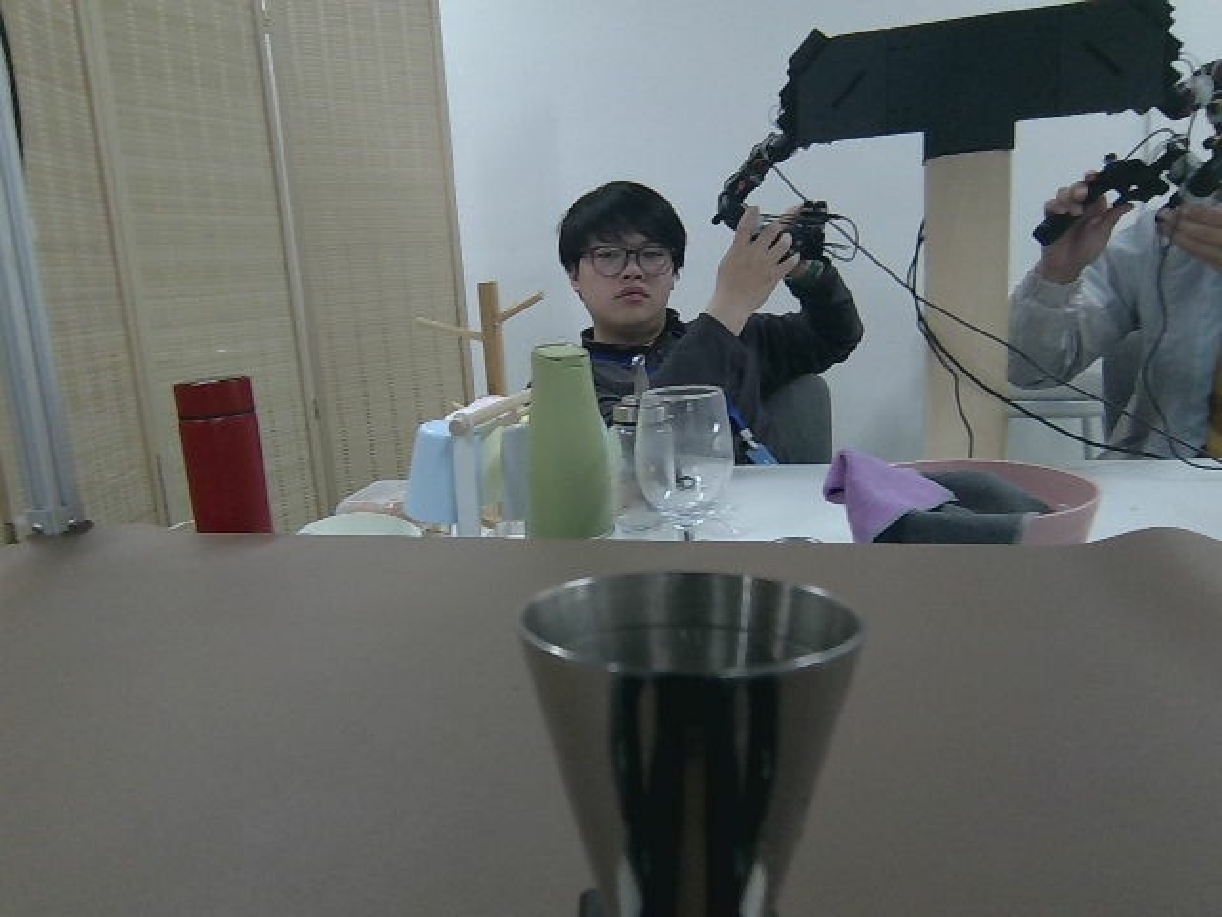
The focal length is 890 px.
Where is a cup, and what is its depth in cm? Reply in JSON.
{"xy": [686, 736], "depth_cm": 13.6}
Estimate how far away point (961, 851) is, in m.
0.28
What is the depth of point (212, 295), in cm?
166.5
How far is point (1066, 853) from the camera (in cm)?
27.5
